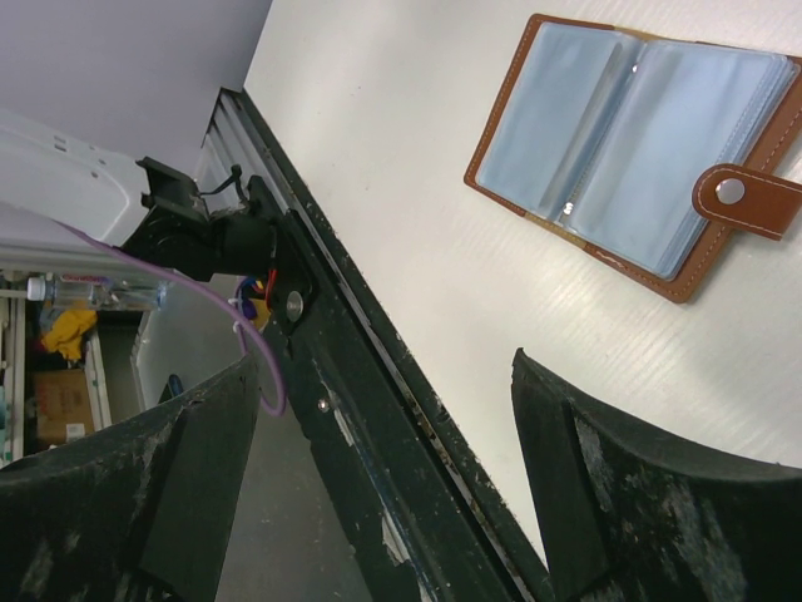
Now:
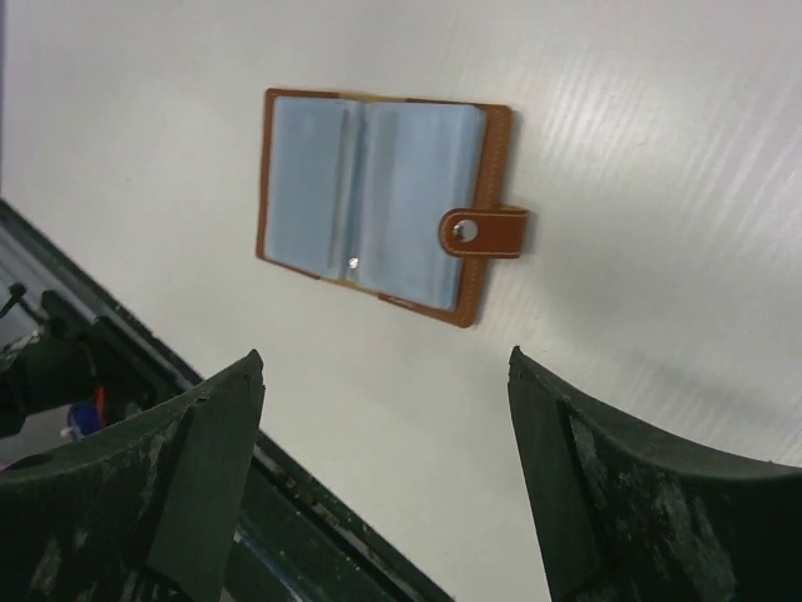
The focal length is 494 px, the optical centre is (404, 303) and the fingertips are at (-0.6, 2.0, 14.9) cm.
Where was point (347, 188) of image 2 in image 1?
[591, 127]
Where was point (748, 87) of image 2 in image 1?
out of view
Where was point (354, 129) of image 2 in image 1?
[620, 66]
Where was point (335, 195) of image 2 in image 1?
[574, 132]
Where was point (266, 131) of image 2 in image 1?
[519, 56]
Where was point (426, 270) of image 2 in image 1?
[655, 229]
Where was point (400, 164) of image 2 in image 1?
[664, 110]
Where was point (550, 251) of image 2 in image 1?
out of view
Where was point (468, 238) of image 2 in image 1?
[728, 201]
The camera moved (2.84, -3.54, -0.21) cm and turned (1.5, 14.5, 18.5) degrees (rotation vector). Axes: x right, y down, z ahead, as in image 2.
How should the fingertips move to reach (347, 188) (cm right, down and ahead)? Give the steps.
Match in image 1: (591, 127)
Lens distortion: small
Without the rotation = (591, 127) rotated by (-1.5, -14.5, -18.5) degrees = (400, 121)
Disparity in y = 121 - 188 = -67 px
Pixels from centre = 121 - 303 = -182 px
Depth = (focal length * move down - pixels from centre * move ahead) / disparity = (494 * (-3.54) - (-182) * (-0.21)) / (-67) = (-1748.76 - 38.22) / (-67) = -1786.98 / (-67) = 26.7 cm
Right of the camera = (x - centre x) * depth / focal length = (347 - 404) * 26.7 / 494 = -3.1 cm
Down from the camera = (y - centre y) * depth / focal length = (188 - 303) * 26.7 / 494 = -6.2 cm
Offset = (right, down, depth) - fingertips = (-3.1, -6.2, 26.7) - (-0.6, 2.0, 14.9) = (-2.5, -8.2, 11.8) cm
Would the fingertips close on that exact spot? no
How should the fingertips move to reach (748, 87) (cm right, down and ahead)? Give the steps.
Match in image 1: out of view, so can't triangulate
Depth by eye: about 17.2 cm
Right of the camera: about 12.2 cm
Down from the camera: about -7.7 cm
Offset = (right, down, depth) - fingertips = (12.2, -7.7, 17.2) - (-0.6, 2.0, 14.9) = (12.8, -9.7, 2.3) cm
Would the fingertips close on that exact spot? no
